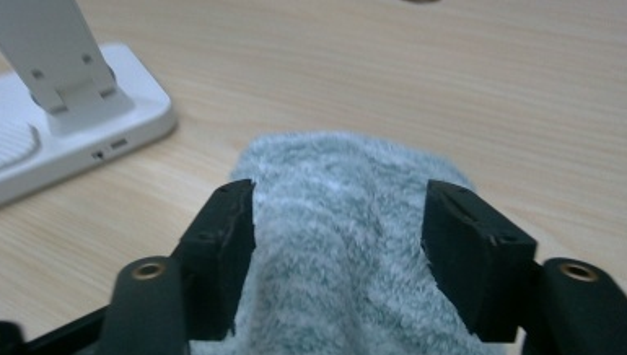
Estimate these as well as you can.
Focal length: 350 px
**Question:** How far is the cloth at <346, 232> from me, looking through this camera?
**Answer:** 5.0 inches.

**Question:** Depth comparison between the spot at pixel <223, 153> and the spot at pixel <464, 350>: which is farther?
**Answer:** The spot at pixel <223, 153>.

**Question:** Depth-wise, which is further back, the spot at pixel <271, 219> or the spot at pixel <525, 150>?
**Answer:** The spot at pixel <525, 150>.

**Question:** Now find how far the cloth at <346, 232> is from the spot at pixel <271, 219>.
**Answer:** 1.1 inches.

**Question:** The spot at pixel <238, 121> and the spot at pixel <622, 28>: which is further from the camera?
**Answer:** The spot at pixel <622, 28>.

**Question:** Tell me how far into the scene the spot at pixel <391, 264> sits, measured from the camera.
**Answer:** 4.8 inches.

**Question:** How far do you reckon the spot at pixel <464, 350> is from the spot at pixel <525, 150>?
**Answer:** 6.4 inches.

